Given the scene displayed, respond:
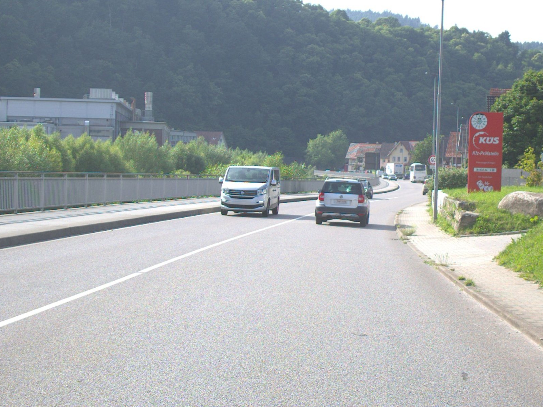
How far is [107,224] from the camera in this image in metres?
29.7

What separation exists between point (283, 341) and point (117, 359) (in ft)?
6.16

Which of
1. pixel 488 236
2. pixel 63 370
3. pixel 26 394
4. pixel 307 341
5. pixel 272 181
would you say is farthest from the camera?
pixel 272 181

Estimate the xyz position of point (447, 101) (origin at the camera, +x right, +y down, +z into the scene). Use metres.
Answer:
(6.29, -3.62, 41.65)

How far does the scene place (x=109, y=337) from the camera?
10.3 m

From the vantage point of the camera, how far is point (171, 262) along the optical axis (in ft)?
61.5

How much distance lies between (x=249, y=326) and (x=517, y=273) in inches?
317

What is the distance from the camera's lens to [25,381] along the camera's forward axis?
813 cm

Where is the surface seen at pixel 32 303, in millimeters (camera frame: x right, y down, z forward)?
(-2623, 1095, 12794)

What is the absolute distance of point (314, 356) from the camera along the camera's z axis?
9654 mm

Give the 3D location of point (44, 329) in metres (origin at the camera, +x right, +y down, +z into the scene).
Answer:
(-2.08, 1.15, 10.70)

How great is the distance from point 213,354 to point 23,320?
8.71ft

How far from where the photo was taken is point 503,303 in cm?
1402

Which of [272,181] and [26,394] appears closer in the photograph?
[26,394]

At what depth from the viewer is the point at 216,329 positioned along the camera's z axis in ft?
36.8

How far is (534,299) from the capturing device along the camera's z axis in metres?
14.4

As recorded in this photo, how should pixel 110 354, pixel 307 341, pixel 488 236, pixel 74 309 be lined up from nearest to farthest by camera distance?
1. pixel 110 354
2. pixel 307 341
3. pixel 74 309
4. pixel 488 236

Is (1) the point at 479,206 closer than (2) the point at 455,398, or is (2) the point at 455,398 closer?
(2) the point at 455,398

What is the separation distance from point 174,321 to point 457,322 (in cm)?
302

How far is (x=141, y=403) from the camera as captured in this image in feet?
24.6

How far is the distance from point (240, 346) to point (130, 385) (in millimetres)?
2084

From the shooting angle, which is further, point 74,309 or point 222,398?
point 74,309

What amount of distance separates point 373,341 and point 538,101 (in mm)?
62359
